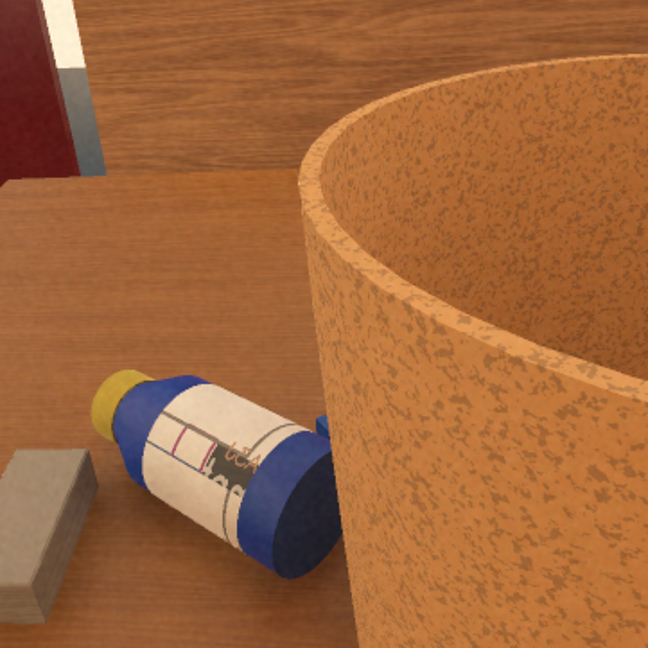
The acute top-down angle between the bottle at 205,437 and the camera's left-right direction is 38 degrees.
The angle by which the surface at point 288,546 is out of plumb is 0 degrees.
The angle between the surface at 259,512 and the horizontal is 58 degrees.
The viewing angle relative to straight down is 59 degrees.
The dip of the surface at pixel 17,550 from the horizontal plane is 0 degrees.
